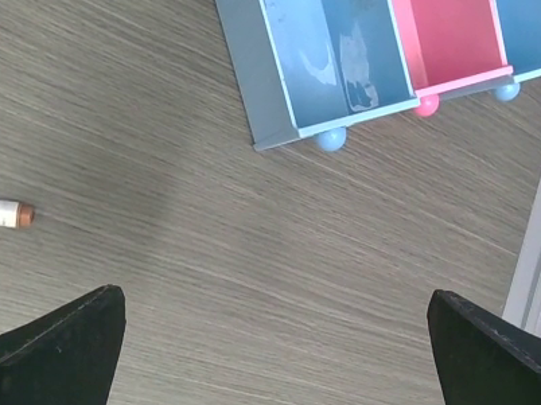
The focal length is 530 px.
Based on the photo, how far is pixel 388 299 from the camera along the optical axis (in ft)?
1.216

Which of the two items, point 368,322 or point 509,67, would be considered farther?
point 368,322

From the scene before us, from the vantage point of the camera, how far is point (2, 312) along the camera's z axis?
277 mm

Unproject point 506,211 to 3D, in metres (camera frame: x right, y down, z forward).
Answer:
(0.189, 0.008, 0.416)

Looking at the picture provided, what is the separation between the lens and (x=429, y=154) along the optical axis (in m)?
0.387

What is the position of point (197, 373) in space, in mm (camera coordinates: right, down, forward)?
(-45, 104, 316)

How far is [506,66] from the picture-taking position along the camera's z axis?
316mm

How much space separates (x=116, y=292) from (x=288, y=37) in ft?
0.795

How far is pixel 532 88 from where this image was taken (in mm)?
428

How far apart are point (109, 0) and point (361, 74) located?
15.1 cm

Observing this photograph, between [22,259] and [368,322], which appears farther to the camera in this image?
[368,322]

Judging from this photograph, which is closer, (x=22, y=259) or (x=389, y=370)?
(x=22, y=259)

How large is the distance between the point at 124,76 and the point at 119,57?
0.035 ft

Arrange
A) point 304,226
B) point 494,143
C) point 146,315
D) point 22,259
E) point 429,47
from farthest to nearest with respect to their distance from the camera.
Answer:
point 494,143, point 429,47, point 304,226, point 146,315, point 22,259

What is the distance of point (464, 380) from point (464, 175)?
0.308m

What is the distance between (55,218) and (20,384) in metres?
0.212

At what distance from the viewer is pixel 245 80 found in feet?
1.035

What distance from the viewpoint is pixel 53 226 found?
0.287 m

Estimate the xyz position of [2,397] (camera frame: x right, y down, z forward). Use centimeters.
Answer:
(-4.4, 3.2, 8.4)

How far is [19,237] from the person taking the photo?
0.922 ft

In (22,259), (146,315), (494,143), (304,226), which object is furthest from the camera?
(494,143)

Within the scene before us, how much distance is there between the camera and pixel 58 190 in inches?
11.38

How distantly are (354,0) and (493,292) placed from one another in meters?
0.248
